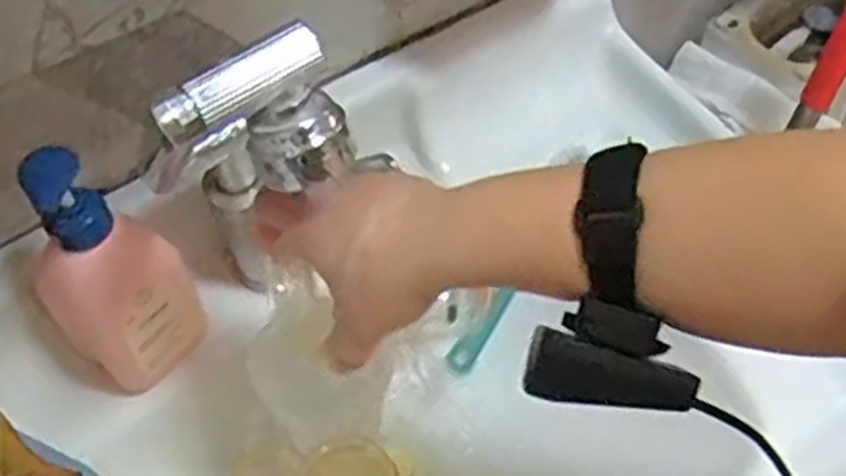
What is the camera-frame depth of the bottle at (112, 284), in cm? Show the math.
Edges: (17, 168), (196, 347)
True size parallel to the image plane ≈ 15.8 cm
Size in the image = √((196 − 17)² + (347 − 168)²) = 253 px
Focal length ≈ 910 px
Distance = focal length × true size / size in the image = 910 × 15.8 / 253 = 56.8 cm
